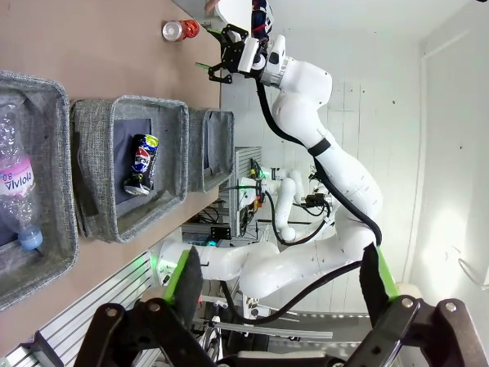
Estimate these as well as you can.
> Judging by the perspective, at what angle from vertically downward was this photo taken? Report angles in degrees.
About 78 degrees
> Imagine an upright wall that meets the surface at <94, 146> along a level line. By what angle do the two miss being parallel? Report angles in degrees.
About 7 degrees
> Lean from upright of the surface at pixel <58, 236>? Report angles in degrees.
About 7 degrees
